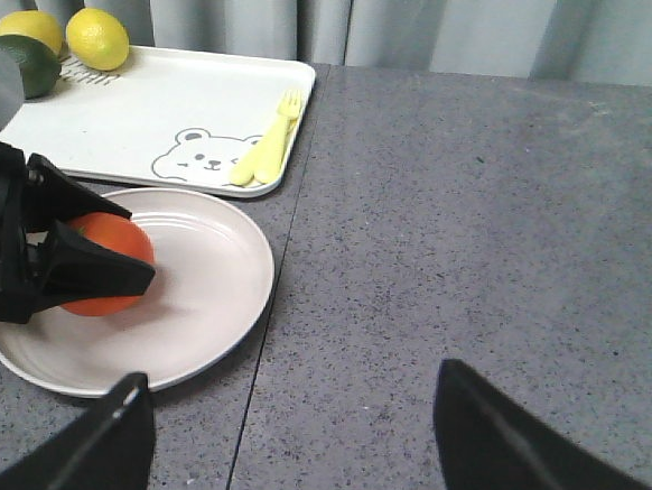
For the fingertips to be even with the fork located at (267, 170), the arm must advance 15.9 inches.
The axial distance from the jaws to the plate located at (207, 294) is 10.7 inches.
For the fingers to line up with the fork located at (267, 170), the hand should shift 1.1 inches to the left.
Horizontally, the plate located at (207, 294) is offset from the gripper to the left.
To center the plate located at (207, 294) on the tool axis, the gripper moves 2.6 inches to the left and 3.9 inches down.
